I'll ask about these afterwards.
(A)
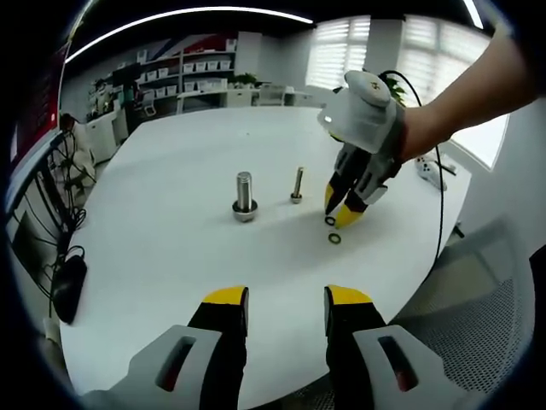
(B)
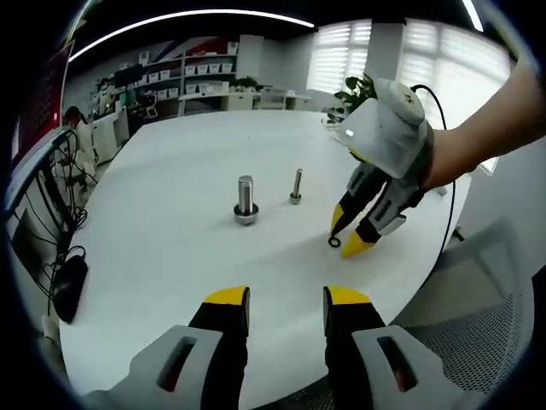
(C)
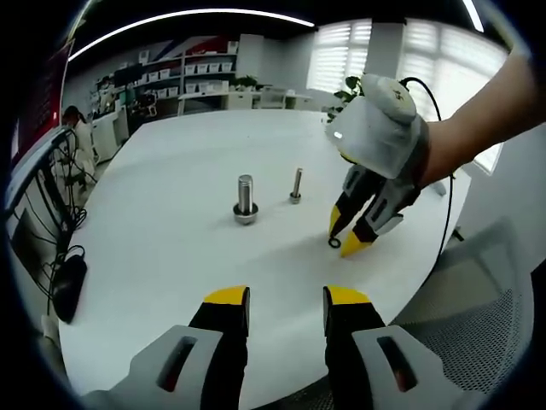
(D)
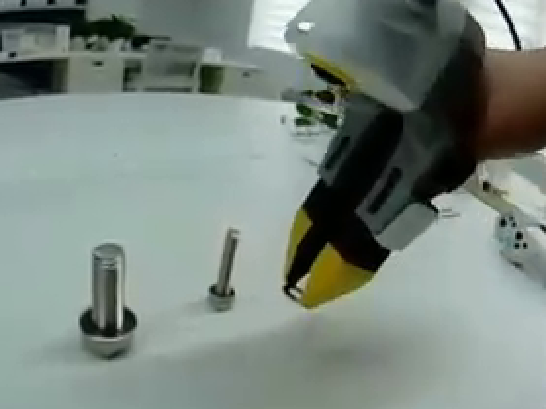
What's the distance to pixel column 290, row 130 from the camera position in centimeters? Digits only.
94
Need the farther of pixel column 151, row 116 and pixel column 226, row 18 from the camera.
pixel column 226, row 18
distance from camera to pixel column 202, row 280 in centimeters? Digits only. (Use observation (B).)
18
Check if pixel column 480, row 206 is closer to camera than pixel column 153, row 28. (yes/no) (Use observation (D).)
Yes
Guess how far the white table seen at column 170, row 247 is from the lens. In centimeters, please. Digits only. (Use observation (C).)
20
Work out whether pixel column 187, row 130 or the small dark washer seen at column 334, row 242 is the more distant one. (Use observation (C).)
pixel column 187, row 130
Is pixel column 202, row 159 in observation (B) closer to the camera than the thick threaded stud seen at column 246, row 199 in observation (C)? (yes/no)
No
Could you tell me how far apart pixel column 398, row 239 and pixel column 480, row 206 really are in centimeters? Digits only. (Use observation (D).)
77
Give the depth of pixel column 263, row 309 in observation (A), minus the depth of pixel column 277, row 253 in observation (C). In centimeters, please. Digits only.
-6
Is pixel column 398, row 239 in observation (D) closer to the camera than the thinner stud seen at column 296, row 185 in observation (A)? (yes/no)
Yes
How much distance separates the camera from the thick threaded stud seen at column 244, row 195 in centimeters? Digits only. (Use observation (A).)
23
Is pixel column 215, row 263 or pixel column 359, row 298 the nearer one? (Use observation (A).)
pixel column 359, row 298
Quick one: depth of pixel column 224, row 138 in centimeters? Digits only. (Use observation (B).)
53
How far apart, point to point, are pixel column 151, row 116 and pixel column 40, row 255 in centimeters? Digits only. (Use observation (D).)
59
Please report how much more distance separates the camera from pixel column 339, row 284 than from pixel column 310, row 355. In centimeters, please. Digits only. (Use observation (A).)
6
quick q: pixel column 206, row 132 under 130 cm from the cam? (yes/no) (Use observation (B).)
Yes
